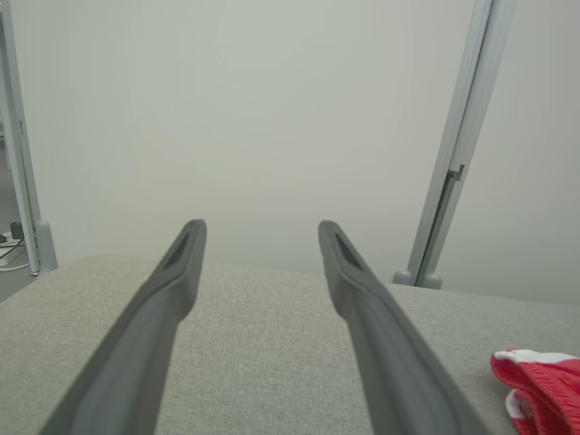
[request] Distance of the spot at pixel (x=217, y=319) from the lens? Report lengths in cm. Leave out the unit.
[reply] 32.3
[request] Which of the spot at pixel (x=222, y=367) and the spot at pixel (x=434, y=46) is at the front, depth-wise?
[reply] spot at pixel (x=222, y=367)
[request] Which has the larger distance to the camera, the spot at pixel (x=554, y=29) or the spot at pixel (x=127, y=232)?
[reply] spot at pixel (x=127, y=232)
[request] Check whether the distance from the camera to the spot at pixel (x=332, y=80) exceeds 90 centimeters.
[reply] No
